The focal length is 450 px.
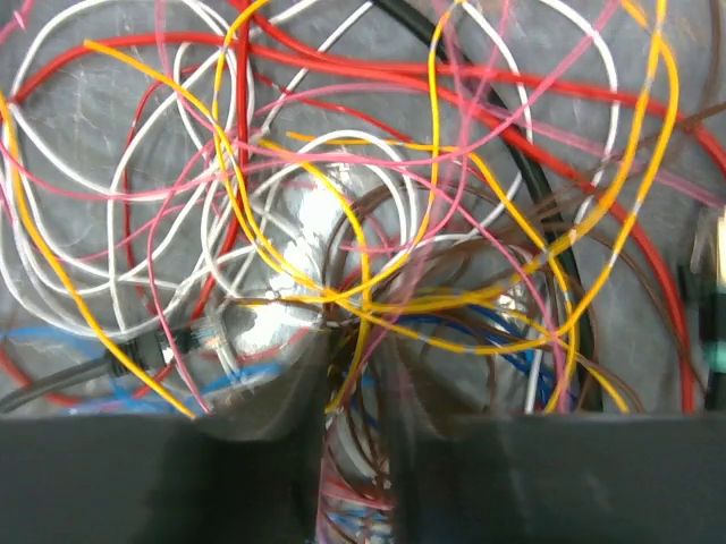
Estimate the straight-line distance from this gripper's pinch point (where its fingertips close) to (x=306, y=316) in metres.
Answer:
0.018

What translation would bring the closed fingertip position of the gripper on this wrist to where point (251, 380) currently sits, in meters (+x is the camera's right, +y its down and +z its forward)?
(-0.038, 0.018, 0.011)

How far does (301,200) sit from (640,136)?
10.6 centimetres

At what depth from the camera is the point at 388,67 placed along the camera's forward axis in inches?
5.43

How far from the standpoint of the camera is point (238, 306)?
0.158 metres

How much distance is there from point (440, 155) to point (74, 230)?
14.4 centimetres

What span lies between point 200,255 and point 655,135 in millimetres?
152

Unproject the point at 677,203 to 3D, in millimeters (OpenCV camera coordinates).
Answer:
(94, -21, 130)

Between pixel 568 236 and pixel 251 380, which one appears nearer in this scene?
pixel 568 236

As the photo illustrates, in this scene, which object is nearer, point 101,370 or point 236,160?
point 236,160

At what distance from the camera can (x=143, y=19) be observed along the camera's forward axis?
0.515 ft

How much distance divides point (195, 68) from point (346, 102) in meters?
0.057

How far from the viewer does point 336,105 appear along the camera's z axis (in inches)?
5.72

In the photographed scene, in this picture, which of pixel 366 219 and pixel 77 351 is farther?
pixel 77 351

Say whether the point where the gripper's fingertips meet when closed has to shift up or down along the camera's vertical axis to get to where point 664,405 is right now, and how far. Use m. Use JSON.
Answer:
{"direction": "down", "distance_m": 0.021}

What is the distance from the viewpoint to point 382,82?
142 millimetres

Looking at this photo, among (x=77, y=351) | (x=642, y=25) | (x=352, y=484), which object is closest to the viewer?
(x=642, y=25)

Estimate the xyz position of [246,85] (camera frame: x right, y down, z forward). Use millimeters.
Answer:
(-38, -63, 147)

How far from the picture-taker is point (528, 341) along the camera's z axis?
0.446 ft

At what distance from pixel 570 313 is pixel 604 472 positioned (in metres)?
0.112

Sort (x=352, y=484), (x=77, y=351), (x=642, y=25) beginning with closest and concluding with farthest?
(x=642, y=25), (x=352, y=484), (x=77, y=351)

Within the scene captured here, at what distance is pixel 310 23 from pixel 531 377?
5.28 inches

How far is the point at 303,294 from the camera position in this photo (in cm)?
15.2

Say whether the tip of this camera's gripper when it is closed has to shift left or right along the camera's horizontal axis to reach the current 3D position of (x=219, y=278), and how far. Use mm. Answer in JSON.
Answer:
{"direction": "left", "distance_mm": 48}

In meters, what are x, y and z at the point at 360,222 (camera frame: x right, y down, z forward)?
(0.000, -0.016, 0.145)

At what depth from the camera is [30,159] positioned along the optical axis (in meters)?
0.174

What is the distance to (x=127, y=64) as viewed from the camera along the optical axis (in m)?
0.161
